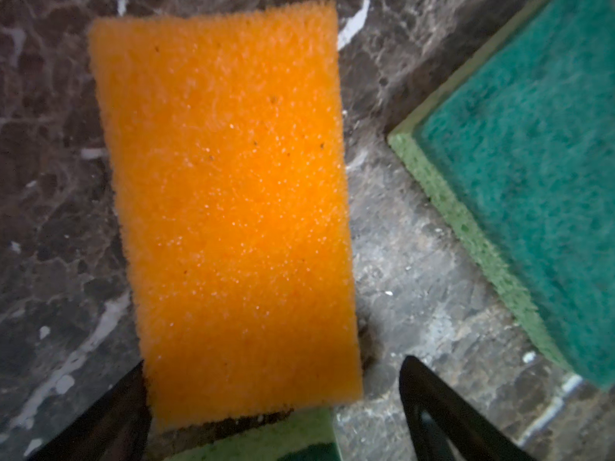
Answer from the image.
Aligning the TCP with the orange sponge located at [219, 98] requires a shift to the left.
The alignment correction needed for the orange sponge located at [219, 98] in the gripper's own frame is 1.8 cm to the left and 8.4 cm up.
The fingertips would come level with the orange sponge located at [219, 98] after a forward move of 2.2 cm.
